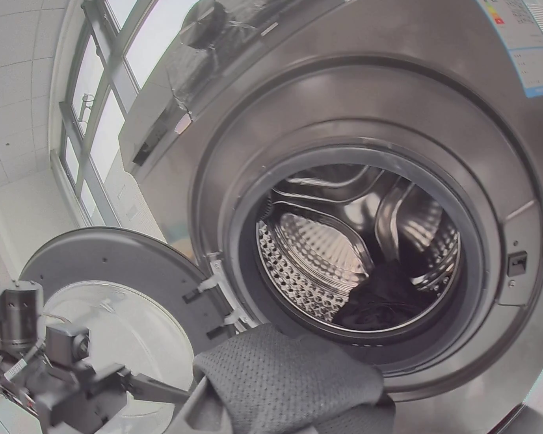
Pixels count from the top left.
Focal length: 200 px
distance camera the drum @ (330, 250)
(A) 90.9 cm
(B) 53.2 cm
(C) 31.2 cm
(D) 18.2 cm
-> (B)
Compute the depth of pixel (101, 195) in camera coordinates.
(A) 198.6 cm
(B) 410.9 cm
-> (A)
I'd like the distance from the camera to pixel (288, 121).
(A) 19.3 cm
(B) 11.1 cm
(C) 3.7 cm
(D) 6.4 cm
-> (A)
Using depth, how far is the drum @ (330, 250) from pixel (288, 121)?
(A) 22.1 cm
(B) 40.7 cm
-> (B)
